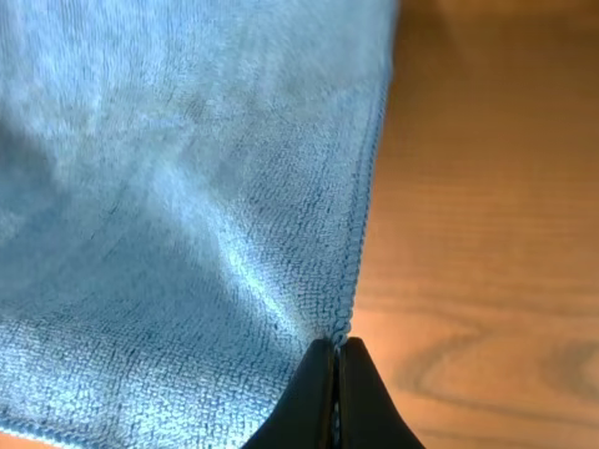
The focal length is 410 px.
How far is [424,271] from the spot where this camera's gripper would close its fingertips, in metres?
0.157

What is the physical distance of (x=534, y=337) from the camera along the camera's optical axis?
9.26 inches

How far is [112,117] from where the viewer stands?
0.246 metres

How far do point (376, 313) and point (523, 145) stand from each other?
13.0 cm

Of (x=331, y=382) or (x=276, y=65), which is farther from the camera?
(x=276, y=65)

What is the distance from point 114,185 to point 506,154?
0.223 m

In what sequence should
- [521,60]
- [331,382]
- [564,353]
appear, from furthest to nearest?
[564,353] > [521,60] > [331,382]

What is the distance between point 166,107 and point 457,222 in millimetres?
181

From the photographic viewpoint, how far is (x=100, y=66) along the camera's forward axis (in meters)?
0.241

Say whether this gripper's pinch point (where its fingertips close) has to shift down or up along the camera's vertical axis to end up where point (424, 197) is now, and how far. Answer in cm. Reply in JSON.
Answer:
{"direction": "up", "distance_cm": 5.0}

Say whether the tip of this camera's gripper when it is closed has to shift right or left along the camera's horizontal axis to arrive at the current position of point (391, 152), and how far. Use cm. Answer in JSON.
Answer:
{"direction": "right", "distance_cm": 4.5}

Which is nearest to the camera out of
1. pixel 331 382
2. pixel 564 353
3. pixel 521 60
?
pixel 331 382

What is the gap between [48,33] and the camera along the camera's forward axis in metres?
0.238

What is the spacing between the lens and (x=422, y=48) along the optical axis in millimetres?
217

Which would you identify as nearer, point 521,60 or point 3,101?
point 521,60

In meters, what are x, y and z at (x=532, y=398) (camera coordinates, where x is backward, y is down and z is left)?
(-0.242, 0.110, -0.146)

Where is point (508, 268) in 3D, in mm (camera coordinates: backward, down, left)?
(-231, 26, -125)

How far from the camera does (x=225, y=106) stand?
0.231 m

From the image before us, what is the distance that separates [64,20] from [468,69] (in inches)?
8.93

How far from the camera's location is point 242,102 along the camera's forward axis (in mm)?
229

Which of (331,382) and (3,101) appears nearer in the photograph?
(331,382)

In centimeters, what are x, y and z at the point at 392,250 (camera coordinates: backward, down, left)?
(-23.7, 1.5, -5.6)

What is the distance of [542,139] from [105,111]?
0.828 ft

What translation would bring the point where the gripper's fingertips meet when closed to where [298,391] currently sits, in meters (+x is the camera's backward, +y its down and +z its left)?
(0.027, -0.007, 0.008)

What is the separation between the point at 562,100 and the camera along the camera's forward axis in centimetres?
21.2

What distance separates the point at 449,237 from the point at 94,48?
0.231m

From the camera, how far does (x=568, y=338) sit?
233mm
